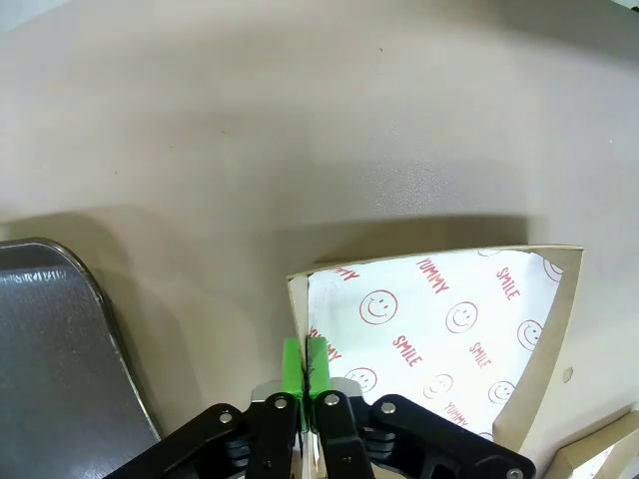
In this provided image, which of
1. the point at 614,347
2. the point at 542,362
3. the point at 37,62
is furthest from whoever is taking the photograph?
the point at 614,347

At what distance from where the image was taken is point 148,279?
0.158 metres

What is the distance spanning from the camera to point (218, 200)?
14.9cm

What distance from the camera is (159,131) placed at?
138 mm

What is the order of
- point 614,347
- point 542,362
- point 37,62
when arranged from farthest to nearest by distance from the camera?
point 614,347 > point 542,362 > point 37,62

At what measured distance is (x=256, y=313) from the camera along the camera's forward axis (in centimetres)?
16.7

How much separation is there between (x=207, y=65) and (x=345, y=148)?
6.8cm

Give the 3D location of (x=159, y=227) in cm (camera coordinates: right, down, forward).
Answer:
(-6.8, -0.9, 15.1)

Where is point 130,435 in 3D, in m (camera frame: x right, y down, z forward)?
(-0.111, 0.114, 0.179)

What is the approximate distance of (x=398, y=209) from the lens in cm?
15.7

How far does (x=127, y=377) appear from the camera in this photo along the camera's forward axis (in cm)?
16.5

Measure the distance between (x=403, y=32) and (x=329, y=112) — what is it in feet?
0.159

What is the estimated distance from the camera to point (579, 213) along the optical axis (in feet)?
0.544

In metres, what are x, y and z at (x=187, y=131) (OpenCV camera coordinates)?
(-0.052, -0.048, 0.139)

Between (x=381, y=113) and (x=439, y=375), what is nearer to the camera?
(x=381, y=113)

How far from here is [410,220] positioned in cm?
15.9

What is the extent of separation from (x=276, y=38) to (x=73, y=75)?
93mm

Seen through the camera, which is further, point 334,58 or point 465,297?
point 465,297

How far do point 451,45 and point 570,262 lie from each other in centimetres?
11.4

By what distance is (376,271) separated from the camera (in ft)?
0.523

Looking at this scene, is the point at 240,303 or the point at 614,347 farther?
the point at 614,347

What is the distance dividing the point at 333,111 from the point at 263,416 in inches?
4.56

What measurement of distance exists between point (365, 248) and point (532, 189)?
93 mm
